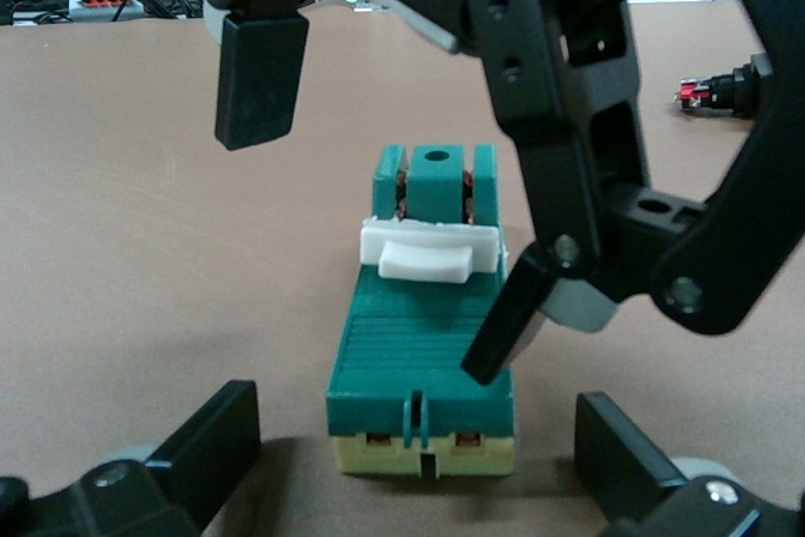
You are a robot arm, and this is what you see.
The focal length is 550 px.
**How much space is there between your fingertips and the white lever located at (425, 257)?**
roughly 5.4 centimetres

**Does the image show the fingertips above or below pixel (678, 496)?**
Above

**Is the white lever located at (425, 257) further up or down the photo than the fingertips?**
Up

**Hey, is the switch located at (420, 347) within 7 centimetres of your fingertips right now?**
Yes

